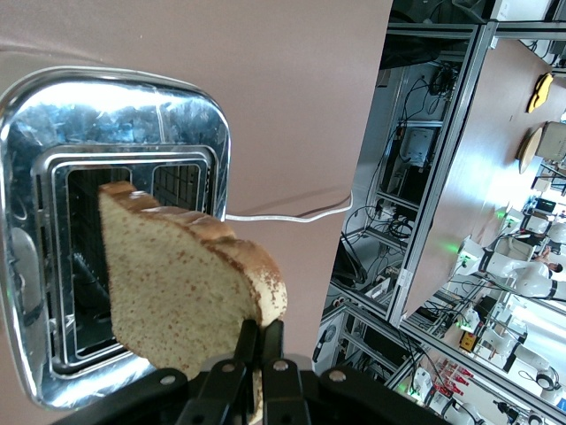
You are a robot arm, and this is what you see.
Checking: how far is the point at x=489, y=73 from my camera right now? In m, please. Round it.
1.14

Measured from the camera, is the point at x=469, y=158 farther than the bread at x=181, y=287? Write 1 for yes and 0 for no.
1

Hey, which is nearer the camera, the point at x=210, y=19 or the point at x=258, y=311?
point at x=258, y=311

